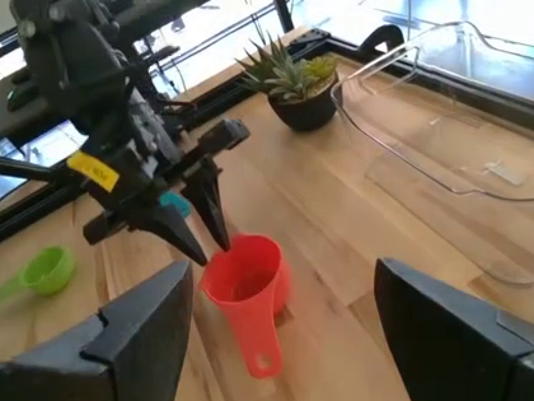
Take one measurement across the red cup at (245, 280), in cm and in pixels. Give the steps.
Physical size: about 11.9 cm
Edges: (245, 234), (245, 362)
Apparent size = 362 - 234 = 128 px
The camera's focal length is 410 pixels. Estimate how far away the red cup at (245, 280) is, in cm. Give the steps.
Depth = focal length * physical size / apparent size = 410 * 11.9 / 128 = 38.1 cm
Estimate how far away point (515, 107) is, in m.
0.449
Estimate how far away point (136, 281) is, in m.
0.499
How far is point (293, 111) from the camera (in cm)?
56.1
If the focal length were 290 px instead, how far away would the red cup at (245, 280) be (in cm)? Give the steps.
Depth = focal length * physical size / apparent size = 290 * 11.9 / 128 = 27.0 cm
